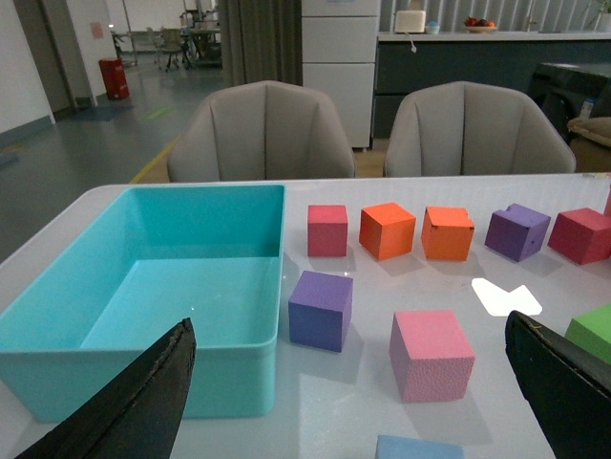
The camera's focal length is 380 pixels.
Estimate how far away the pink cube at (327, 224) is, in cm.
57.8
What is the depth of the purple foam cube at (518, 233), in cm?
54.3
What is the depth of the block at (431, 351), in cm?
35.0
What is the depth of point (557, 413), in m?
0.083
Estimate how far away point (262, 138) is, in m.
1.041
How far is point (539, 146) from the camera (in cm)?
96.1
